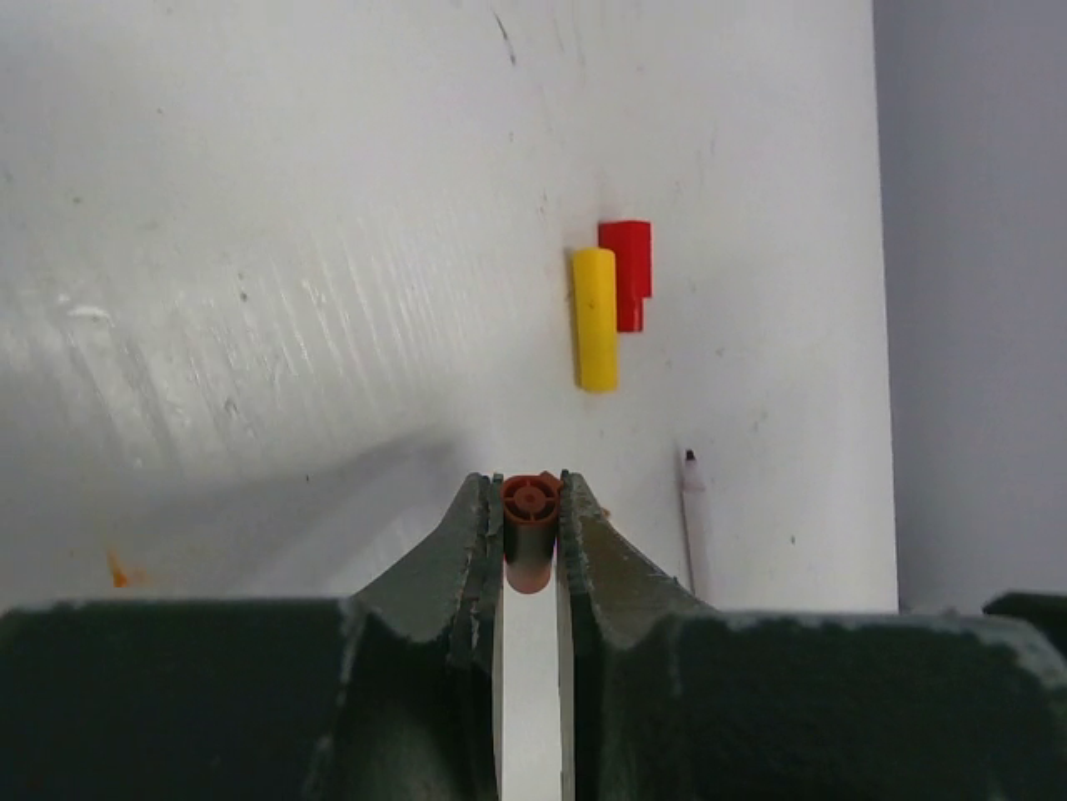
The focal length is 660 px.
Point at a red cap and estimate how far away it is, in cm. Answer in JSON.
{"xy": [627, 237], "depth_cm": 19.2}
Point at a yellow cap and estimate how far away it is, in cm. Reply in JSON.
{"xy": [594, 262], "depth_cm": 18.4}
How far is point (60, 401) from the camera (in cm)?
10.4
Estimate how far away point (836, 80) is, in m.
0.321
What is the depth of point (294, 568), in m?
0.136
